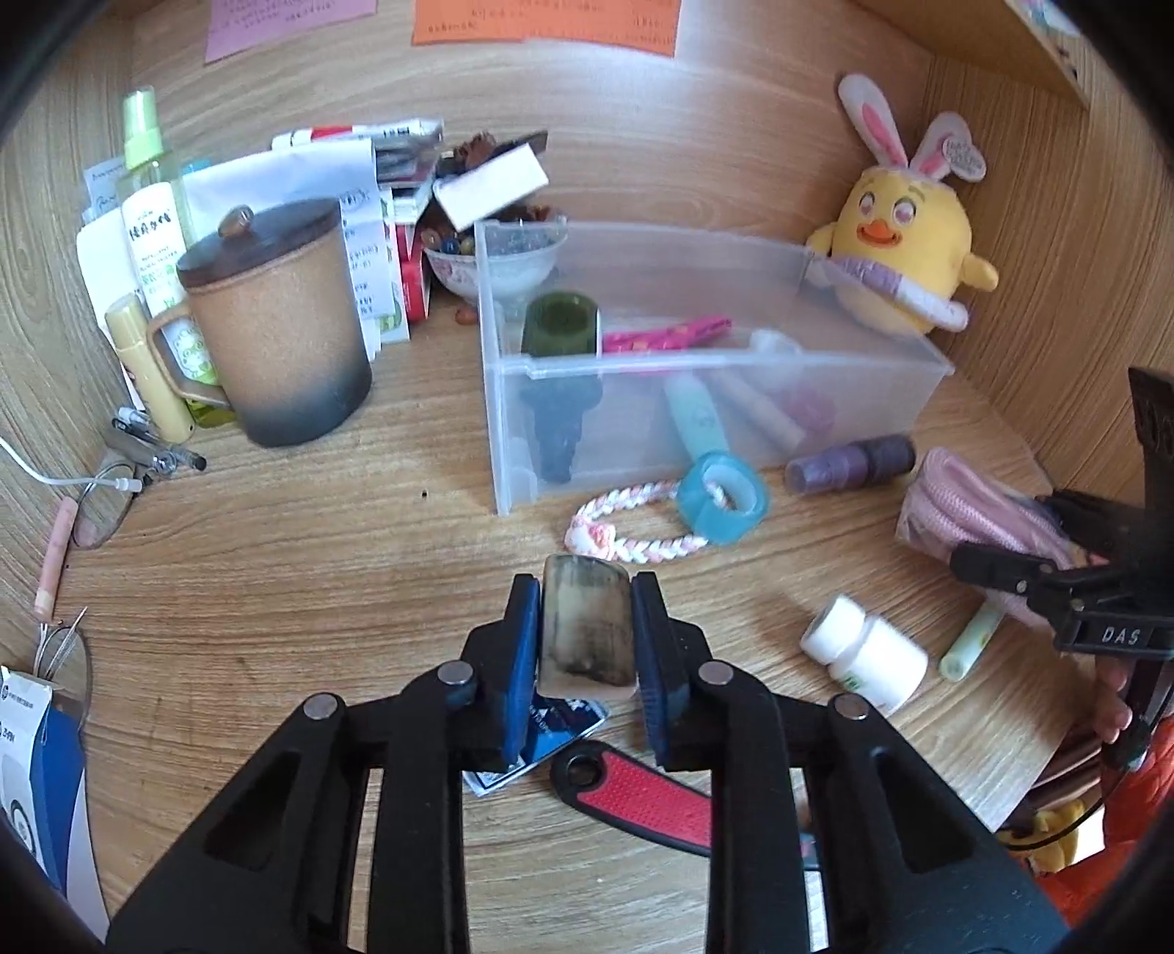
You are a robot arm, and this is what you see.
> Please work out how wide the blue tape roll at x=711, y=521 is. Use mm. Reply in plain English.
The physical width of the blue tape roll at x=711, y=521 comes out to 37 mm.
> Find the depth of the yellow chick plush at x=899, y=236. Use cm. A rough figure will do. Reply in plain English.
Relative to the camera, the yellow chick plush at x=899, y=236 sits at a depth of 29 cm.
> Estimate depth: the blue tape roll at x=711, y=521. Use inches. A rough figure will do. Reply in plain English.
The camera sees the blue tape roll at x=711, y=521 at a depth of 7 in.
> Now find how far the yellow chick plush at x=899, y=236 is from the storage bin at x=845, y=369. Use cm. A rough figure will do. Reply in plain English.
The segment joining the storage bin at x=845, y=369 and the yellow chick plush at x=899, y=236 has a length of 26 cm.
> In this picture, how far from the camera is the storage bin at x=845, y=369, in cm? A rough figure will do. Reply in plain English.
The camera sees the storage bin at x=845, y=369 at a depth of 18 cm.
